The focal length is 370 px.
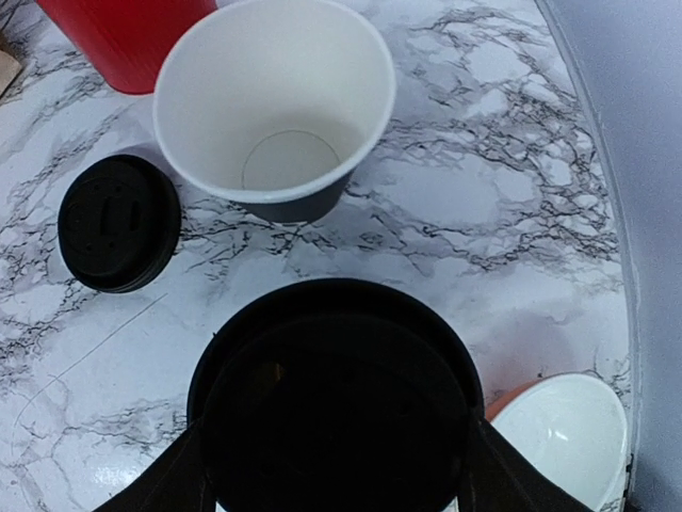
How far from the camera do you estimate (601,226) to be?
229 millimetres

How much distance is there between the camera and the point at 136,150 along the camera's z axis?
0.224 m

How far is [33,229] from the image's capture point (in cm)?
21.4

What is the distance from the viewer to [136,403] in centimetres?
20.2

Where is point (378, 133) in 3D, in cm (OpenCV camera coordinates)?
(1.5, -3.8, 11.4)

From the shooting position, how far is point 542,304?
220 mm

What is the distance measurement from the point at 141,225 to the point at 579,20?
43.7 centimetres

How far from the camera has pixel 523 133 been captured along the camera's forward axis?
236 mm

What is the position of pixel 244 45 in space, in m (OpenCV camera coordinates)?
(-0.038, -0.091, 0.141)

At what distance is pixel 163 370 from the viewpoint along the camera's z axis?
206 millimetres

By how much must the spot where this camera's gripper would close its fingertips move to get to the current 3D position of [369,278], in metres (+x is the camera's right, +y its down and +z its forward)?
(0.021, -0.036, 0.125)

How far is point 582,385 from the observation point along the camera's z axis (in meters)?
0.162

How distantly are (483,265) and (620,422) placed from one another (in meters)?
0.137

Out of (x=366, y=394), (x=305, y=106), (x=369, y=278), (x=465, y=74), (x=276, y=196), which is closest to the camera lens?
(x=366, y=394)

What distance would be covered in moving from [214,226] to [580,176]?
0.874 ft

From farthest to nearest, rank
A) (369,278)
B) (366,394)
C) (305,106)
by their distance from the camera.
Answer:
(369,278), (305,106), (366,394)

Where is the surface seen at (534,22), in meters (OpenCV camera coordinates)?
(0.184, -0.209, 0.254)

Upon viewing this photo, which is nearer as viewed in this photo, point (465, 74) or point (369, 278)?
point (369, 278)

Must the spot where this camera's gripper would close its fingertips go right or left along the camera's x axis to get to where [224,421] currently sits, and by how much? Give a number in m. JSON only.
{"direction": "left", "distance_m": 0.030}

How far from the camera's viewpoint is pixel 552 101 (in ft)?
0.796

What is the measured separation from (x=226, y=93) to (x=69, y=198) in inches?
5.13

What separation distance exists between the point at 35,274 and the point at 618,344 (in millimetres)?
442

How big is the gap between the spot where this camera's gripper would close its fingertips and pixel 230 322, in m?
0.045

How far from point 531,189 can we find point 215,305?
0.736 feet

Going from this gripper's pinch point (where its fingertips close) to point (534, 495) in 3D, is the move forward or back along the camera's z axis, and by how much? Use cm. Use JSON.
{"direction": "back", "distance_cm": 4.0}

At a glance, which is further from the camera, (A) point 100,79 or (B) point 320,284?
(A) point 100,79

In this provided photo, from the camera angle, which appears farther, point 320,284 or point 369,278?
point 369,278
